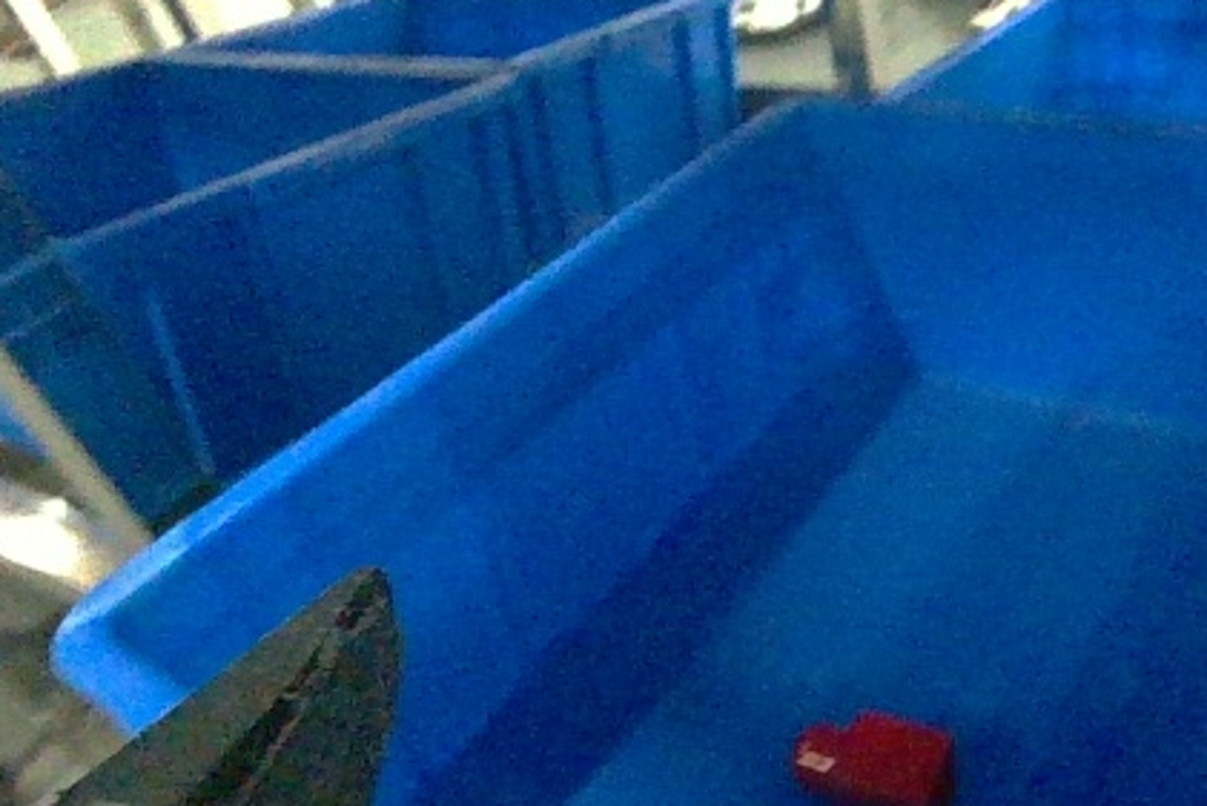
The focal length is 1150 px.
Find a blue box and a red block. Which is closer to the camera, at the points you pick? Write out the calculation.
Blue box: pixel (549, 477), depth: about 48.5 cm
Red block: pixel (884, 775), depth: about 41.3 cm
Depths: 41.3 < 48.5
Closer to the camera: red block
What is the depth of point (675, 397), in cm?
55.3
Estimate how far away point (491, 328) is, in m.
0.44
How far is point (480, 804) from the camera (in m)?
0.46
